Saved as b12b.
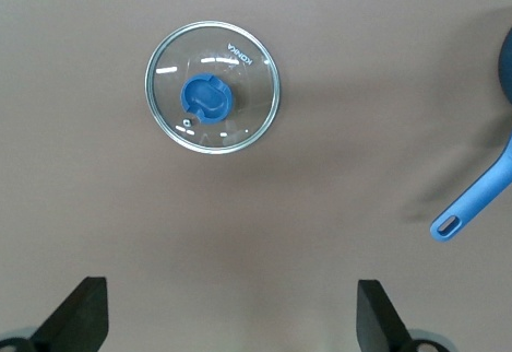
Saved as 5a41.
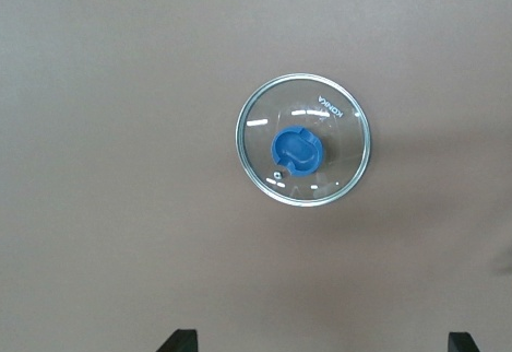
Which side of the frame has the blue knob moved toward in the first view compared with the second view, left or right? left
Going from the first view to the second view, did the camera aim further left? yes
